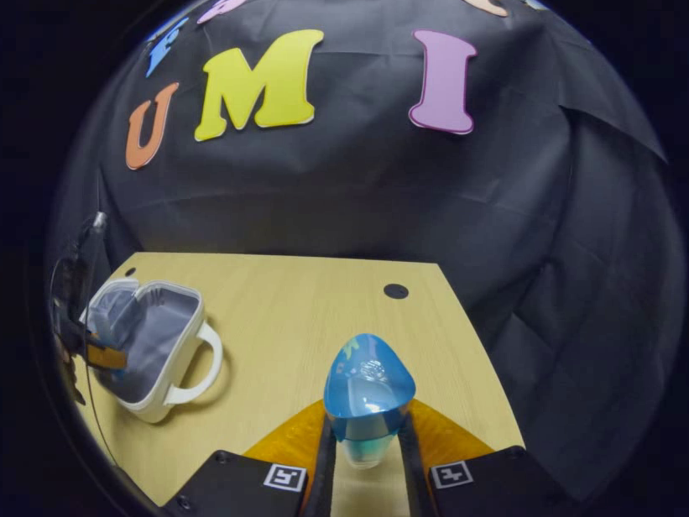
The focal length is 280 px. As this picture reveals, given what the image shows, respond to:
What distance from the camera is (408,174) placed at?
58.9cm

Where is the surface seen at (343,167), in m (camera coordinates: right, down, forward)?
(-0.003, -0.231, 0.586)

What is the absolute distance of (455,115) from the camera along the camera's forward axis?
1.646 feet

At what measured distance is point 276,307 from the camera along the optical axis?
1.604 feet

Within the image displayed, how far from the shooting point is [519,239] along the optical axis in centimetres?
65.3

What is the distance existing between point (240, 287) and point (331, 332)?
0.790 feet

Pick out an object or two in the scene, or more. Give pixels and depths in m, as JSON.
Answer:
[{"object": "suitcase", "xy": [152, 348], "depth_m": 0.344}, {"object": "blue-capped bottle", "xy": [367, 389], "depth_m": 0.091}]

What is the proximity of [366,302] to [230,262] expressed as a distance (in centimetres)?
37.0

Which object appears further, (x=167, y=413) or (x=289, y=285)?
(x=289, y=285)

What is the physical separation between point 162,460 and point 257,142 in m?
0.688

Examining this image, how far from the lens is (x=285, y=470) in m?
0.059

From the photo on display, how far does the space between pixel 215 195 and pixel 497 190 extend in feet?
2.305

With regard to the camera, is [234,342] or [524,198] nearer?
[234,342]

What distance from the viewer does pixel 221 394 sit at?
29.9 centimetres

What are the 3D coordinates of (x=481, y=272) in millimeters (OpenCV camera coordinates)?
(379, 32, 703)

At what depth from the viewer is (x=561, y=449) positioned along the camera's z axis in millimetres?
439

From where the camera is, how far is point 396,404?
0.087m
